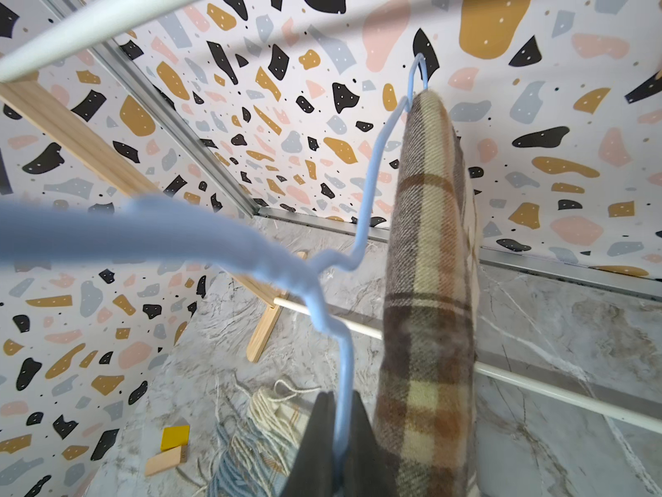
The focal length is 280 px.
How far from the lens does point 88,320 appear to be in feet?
1.794

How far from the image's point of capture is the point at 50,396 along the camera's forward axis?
20.53 inches

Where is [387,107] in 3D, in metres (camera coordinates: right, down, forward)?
(0.073, -0.169, 0.356)

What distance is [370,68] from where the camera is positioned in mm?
324

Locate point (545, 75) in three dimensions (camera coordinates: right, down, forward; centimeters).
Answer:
(20.2, -15.2, 25.4)

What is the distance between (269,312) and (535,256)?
479mm

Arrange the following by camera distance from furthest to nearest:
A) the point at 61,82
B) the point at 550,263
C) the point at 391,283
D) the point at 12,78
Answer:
the point at 61,82 → the point at 550,263 → the point at 12,78 → the point at 391,283

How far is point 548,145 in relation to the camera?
0.990 ft

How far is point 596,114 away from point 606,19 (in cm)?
7.9

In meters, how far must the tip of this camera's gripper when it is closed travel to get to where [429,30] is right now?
0.317

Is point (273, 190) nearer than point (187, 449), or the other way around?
point (187, 449)

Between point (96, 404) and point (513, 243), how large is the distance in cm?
84.3

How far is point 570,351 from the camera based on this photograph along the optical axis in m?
0.357

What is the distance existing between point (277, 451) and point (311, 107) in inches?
18.95

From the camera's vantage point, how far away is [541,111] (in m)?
0.279

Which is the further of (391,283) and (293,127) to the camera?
(293,127)

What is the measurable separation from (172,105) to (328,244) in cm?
40.2

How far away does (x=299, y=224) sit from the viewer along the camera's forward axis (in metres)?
0.675

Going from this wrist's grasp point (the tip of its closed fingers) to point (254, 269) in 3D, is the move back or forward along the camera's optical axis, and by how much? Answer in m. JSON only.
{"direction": "back", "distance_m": 0.041}

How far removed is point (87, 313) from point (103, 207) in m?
0.192

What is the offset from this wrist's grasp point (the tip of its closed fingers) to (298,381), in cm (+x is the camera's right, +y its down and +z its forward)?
(-5.9, 16.4, 39.0)

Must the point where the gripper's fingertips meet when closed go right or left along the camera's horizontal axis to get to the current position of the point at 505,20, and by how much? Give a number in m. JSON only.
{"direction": "right", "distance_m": 0.149}

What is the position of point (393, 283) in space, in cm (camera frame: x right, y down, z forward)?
(3.0, 1.5, 13.2)

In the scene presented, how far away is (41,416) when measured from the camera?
0.516 m

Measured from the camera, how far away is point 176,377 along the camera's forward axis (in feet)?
1.928

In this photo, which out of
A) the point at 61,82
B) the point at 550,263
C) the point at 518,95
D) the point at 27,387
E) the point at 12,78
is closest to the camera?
the point at 12,78

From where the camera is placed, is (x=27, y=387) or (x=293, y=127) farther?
(x=27, y=387)
